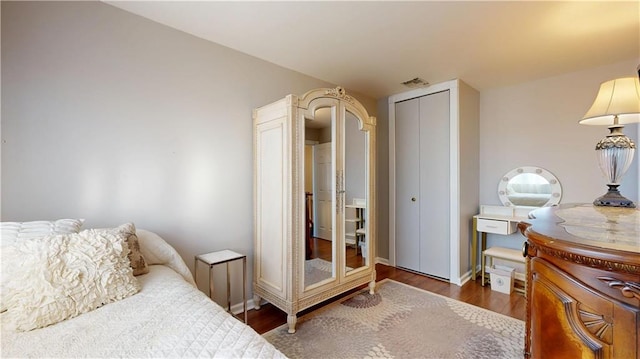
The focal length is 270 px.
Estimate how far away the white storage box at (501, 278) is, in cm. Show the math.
Endpoints: (501, 265), (501, 293)
Physical size ≈ 30.0 cm
Size in the image = 293 - 265 = 28 px
Distance from the camera = focal length × physical size / size in the image = 270 × 30.0 / 28 = 289.3 cm
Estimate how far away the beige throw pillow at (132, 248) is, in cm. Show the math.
Endpoints: (121, 224), (146, 273)
Physical size ≈ 31.1 cm
Size in the image = √((146 - 121)² + (273 - 224)²) = 55 px
Distance from the camera = focal length × physical size / size in the image = 270 × 31.1 / 55 = 152.7 cm
